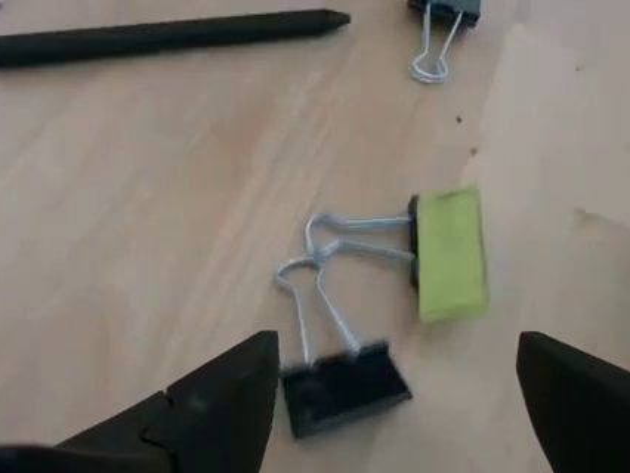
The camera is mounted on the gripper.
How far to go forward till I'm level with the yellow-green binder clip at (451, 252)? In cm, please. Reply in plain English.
Counting only the direction the gripper points, the yellow-green binder clip at (451, 252) is ahead of the jaw tips by 4.2 centimetres.
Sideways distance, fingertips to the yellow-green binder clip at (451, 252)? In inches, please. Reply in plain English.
Measured left/right from the fingertips, the yellow-green binder clip at (451, 252) sits 0.8 inches to the right.
